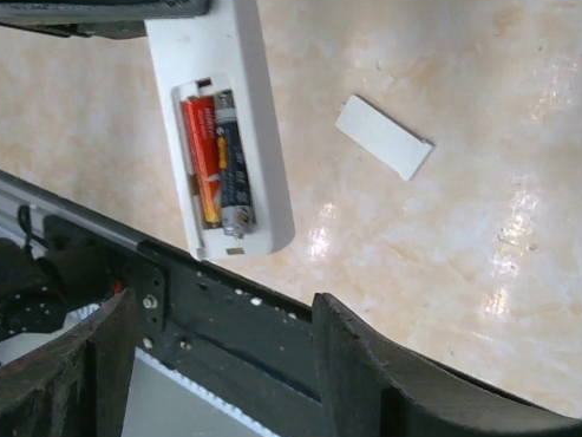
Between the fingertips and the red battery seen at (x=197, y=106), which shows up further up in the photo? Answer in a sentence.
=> In the photo, the red battery seen at (x=197, y=106) appears further up.
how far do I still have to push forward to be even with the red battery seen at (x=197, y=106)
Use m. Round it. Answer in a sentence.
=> It's 0.06 m.
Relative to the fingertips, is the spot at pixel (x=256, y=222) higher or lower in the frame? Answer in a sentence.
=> The spot at pixel (x=256, y=222) is higher in the frame.
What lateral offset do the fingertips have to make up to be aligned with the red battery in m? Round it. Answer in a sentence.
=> That's 0.01 m to the left.
